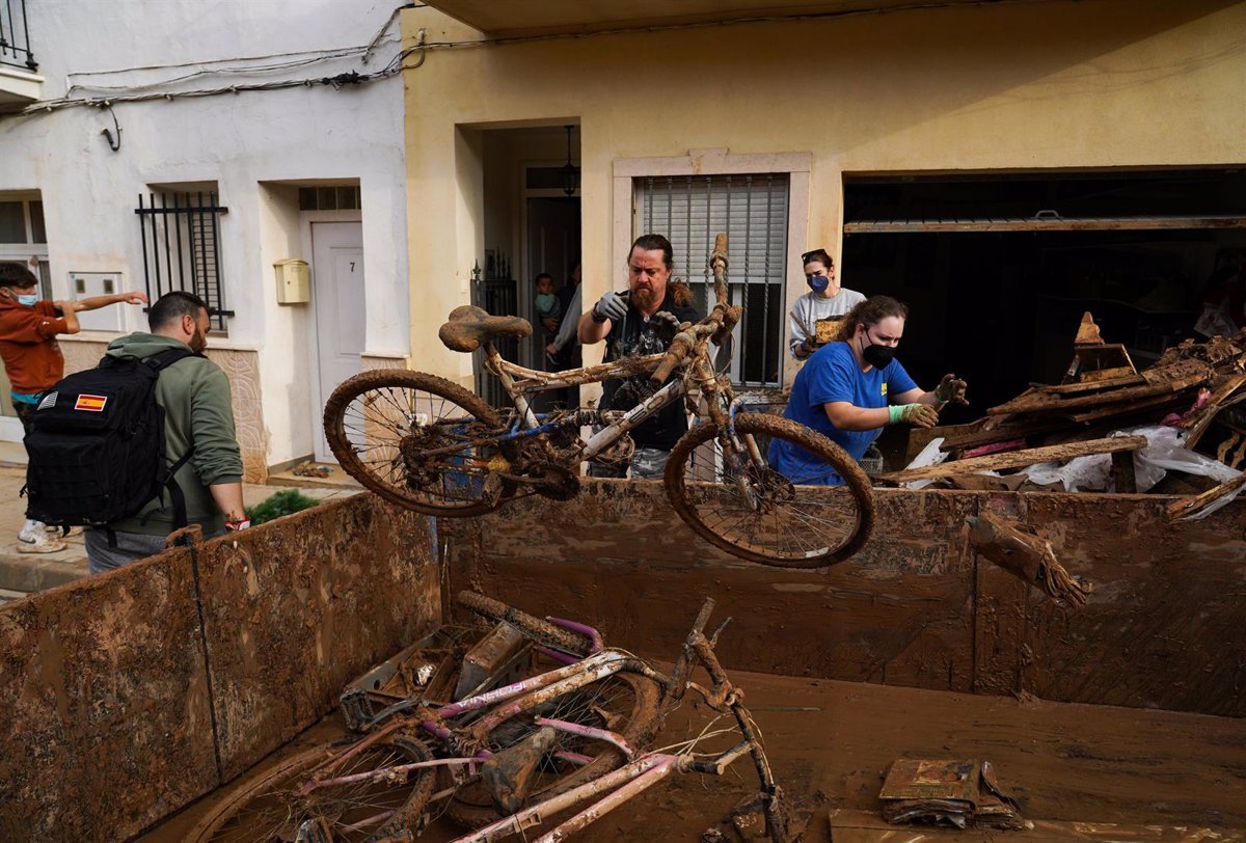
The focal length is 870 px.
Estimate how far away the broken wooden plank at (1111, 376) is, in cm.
466.8
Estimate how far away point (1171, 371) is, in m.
4.363
